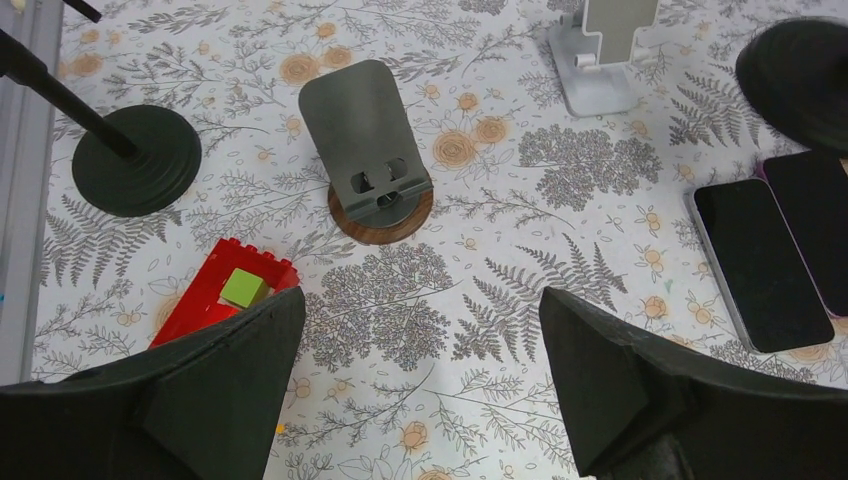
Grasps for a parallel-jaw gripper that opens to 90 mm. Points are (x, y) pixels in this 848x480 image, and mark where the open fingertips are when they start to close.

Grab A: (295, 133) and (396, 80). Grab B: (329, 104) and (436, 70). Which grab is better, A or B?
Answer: A

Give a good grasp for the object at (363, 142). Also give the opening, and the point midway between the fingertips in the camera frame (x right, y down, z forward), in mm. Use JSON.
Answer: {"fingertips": [[298, 141], [412, 99]], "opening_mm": 87, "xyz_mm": [-49, -88, 306]}

